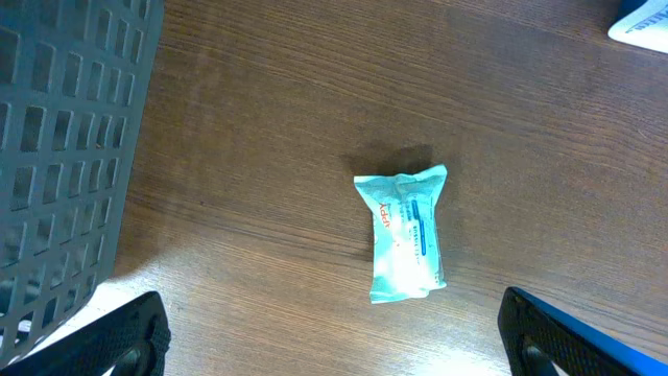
So how far away from us is pixel column 305, row 196 in this picture?
1: 35 cm 2: 17 cm
-> 1
How far do you reckon pixel column 150, row 248 is from pixel column 388, row 292?
1: 25 cm 2: 15 cm 3: 43 cm
-> 1
So how far away from us is pixel column 163, row 274 in this picture?
1: 170 cm 2: 78 cm 3: 370 cm 4: 36 cm
-> 4
Along the viewing direction, how far away is pixel column 388, row 292?
1: 3 cm 2: 7 cm 3: 15 cm 4: 33 cm
-> 4
How much distance separates the camera from pixel column 150, row 248?
1: 36 cm 2: 20 cm
-> 1
